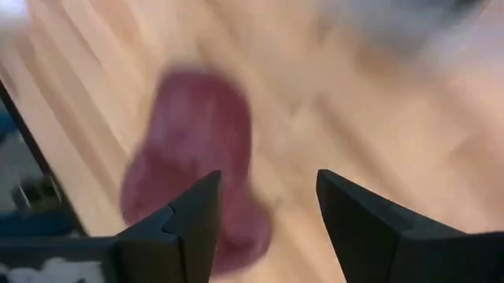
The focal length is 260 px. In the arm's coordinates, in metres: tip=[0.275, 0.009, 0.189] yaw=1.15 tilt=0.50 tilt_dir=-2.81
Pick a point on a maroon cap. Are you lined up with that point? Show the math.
Maroon cap: pixel (197, 149)
Going straight down, the gripper lands at: (321, 158)
Gap right in the image: about -0.150 m
Gap up in the image: about 0.009 m
Image right, in the arm's axes = (cos(yaw), sin(yaw)) = (cos(1.15), sin(1.15)) = (0.408, 0.913)
Image up, in the arm's axes = (-sin(yaw), cos(yaw)) = (-0.913, 0.408)
Move = gap right * image right + gap up * image up = -0.150 * (0.408, 0.913) + 0.009 * (-0.913, 0.408) = (-0.069, -0.133) m
New position = tip + move = (0.275, 0.009) + (-0.069, -0.133) = (0.206, -0.124) m
Length of the move = sqrt((-0.069)^2 + (-0.133)^2) = 0.150 m
Lined up (within 0.02 m)? 0.150 >= 0.02, so no
